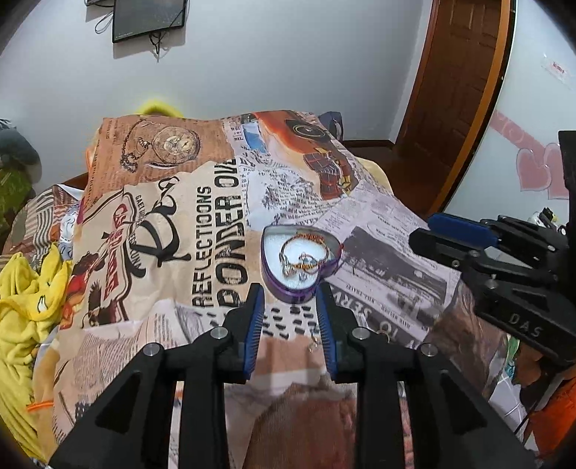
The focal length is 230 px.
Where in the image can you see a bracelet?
(303, 249)

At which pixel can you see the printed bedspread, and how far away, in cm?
(187,223), 29.7 cm

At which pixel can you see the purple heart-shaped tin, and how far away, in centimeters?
(291,290), 23.0 centimeters

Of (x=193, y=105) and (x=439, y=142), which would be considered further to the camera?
(x=439, y=142)

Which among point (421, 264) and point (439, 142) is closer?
point (421, 264)

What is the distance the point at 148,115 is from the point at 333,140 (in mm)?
572

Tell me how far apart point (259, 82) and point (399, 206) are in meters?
1.22

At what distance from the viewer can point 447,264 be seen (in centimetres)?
11.0

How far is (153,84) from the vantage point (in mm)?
885

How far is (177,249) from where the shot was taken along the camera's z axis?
266 millimetres

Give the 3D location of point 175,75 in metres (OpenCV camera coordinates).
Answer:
(-0.618, -0.862, 0.913)

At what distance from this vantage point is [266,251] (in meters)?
0.27

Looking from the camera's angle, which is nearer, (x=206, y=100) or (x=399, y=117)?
(x=206, y=100)

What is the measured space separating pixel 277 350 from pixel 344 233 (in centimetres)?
19.6

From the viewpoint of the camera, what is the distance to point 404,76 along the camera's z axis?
1474 millimetres

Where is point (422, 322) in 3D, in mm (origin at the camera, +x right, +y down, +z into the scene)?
(159, 105, 223)

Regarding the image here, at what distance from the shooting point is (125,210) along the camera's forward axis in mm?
363

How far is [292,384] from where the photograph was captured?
0.17 metres

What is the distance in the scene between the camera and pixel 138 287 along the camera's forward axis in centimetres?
21.2

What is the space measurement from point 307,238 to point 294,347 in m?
0.14
